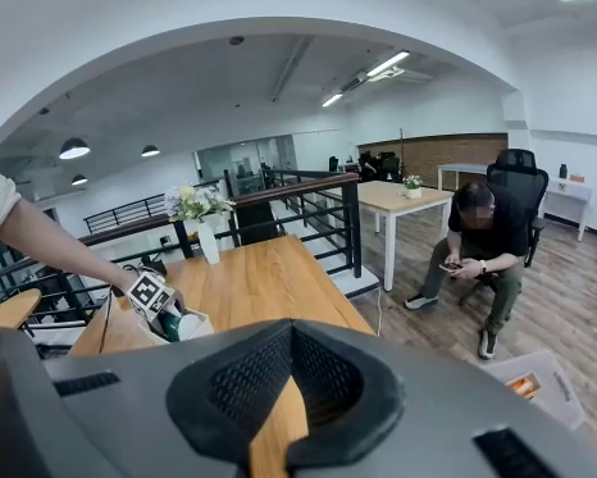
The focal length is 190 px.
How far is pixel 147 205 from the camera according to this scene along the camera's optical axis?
5.429m

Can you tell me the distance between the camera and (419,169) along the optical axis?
4.478 m

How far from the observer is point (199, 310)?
60.9 centimetres

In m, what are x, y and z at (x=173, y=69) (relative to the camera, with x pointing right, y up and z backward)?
(-2.496, 3.346, -2.649)

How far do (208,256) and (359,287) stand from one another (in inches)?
48.70

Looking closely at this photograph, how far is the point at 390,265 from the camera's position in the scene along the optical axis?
152.3 centimetres

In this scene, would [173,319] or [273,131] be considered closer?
[173,319]

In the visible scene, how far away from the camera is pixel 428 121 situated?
3.662 meters

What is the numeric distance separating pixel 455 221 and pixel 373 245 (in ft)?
4.960

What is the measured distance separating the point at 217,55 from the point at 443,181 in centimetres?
565.5

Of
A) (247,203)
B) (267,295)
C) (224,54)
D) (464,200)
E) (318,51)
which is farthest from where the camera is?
(318,51)

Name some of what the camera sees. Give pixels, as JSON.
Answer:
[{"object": "person", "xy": [486, 242]}]

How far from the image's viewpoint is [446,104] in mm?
3072

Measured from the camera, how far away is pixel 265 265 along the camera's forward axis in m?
0.839

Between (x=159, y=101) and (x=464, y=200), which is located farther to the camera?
(x=159, y=101)

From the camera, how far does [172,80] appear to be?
300.4 cm

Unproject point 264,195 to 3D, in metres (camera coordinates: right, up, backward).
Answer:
(-0.217, 0.278, -1.206)

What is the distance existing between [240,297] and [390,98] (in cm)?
616.3
